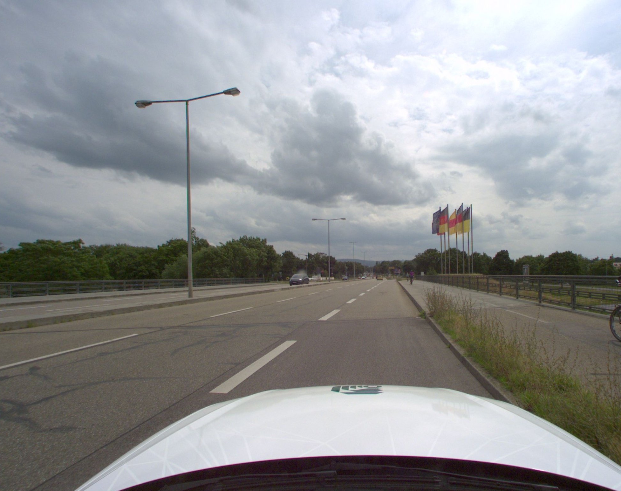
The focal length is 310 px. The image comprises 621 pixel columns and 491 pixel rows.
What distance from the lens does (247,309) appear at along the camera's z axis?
1308 centimetres

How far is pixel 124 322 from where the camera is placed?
9988 mm

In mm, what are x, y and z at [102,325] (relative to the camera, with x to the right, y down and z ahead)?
(-5778, 2260, 9476)

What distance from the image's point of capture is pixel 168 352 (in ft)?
20.2

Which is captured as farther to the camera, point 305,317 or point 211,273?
point 211,273

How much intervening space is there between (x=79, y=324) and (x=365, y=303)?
11052mm

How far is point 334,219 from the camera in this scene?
166 ft

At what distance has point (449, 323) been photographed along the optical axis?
695 centimetres

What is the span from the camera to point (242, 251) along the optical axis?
57.6m

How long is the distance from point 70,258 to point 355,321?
82065 millimetres

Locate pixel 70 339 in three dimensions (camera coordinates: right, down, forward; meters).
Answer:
(-5.20, 2.07, 7.47)

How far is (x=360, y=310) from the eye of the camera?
1240 centimetres

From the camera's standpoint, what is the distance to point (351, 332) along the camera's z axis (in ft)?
25.2

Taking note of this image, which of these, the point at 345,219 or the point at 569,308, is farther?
the point at 345,219

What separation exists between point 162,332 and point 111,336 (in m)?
1.02

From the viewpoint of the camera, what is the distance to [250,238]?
67689mm

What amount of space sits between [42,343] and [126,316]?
3995 millimetres

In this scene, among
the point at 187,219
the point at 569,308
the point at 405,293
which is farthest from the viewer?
the point at 405,293

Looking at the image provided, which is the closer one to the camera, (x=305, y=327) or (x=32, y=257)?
(x=305, y=327)

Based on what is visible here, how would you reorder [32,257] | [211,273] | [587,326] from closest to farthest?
[587,326]
[211,273]
[32,257]

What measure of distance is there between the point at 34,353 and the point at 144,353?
1.98m

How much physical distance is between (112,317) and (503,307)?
44.0ft

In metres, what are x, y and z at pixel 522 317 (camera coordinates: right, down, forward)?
(5.97, 1.99, 7.83)
